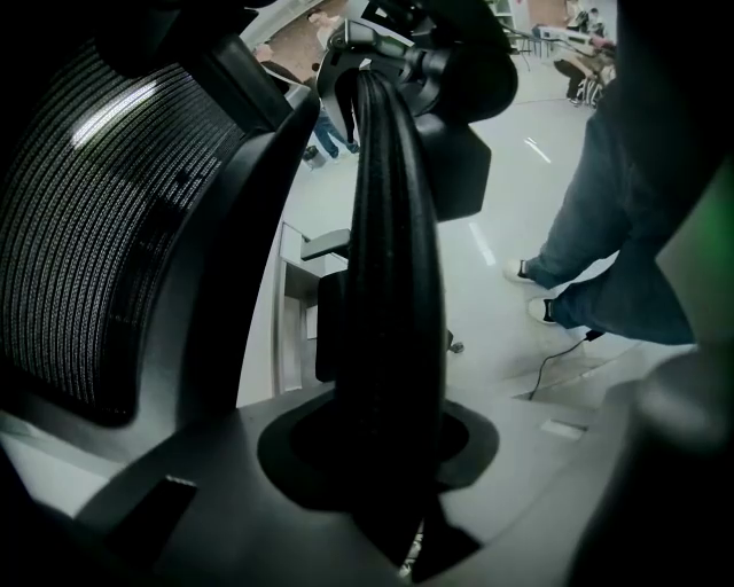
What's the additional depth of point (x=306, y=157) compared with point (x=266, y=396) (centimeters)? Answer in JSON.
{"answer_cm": 166.9}
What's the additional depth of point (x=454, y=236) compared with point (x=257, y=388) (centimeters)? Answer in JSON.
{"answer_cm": 55.2}
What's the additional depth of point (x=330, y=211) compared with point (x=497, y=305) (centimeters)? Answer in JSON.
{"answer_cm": 89.5}
